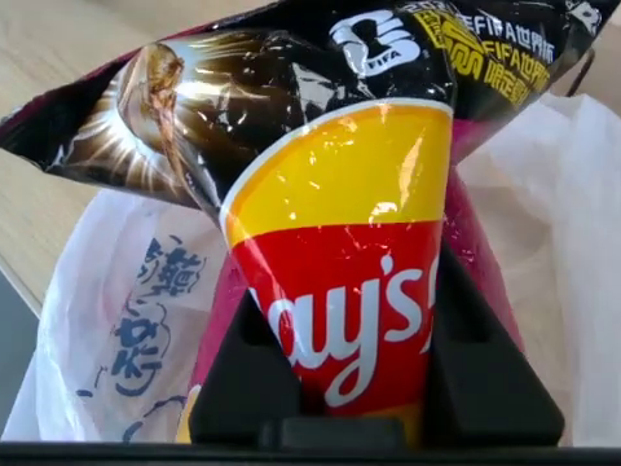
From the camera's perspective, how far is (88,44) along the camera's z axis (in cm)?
45.6

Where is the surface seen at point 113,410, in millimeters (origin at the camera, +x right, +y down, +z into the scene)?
(-71, 65, 155)

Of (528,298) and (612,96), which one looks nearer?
(528,298)

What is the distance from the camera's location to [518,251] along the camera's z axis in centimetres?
22.8

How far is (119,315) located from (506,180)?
216mm

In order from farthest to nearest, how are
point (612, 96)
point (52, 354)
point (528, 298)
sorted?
point (612, 96), point (528, 298), point (52, 354)

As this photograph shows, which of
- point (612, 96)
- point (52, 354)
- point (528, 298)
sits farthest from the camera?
point (612, 96)

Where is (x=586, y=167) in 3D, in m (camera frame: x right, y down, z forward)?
(0.144, -0.034, 0.216)

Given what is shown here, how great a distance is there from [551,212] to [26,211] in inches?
13.35

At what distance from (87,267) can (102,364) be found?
4.3cm

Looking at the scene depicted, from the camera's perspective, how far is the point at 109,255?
0.190 meters

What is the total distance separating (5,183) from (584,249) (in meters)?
0.386

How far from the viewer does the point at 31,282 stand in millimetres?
267

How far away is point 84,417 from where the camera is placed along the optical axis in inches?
5.85

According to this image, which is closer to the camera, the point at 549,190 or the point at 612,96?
the point at 549,190

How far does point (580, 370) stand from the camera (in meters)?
0.175

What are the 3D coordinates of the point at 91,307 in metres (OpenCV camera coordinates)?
(-0.089, 0.030, 0.175)

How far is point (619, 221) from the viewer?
0.659ft

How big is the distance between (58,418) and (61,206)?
19.6 centimetres

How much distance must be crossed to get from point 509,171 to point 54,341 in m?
0.241

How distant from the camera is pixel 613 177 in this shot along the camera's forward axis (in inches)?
8.23

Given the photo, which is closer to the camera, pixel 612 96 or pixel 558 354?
pixel 558 354

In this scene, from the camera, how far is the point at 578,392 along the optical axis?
17.0 centimetres
